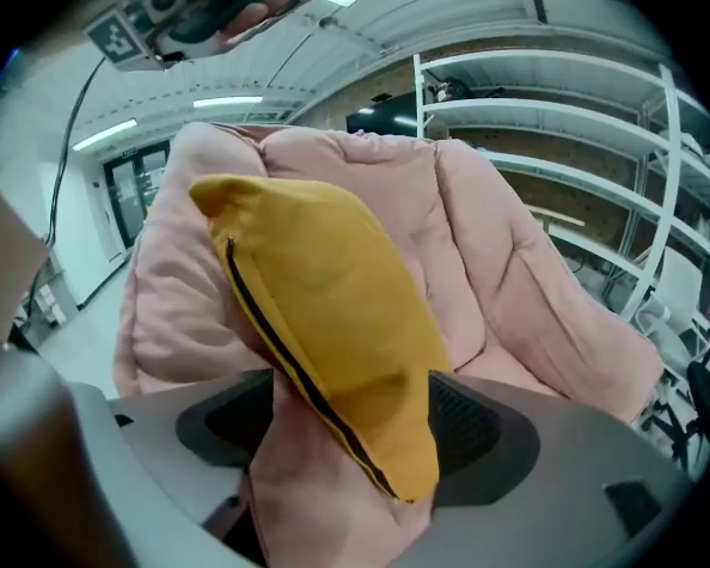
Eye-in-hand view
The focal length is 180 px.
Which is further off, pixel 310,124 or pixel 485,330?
I think pixel 310,124.
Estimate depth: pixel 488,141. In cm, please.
Approximately 142.1 centimeters.
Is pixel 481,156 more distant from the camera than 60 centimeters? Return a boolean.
False
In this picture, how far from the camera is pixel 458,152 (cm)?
It's roughly 37.2 centimeters from the lens.
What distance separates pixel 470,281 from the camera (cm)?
Approximately 38.7 centimeters.
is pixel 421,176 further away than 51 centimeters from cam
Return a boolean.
False
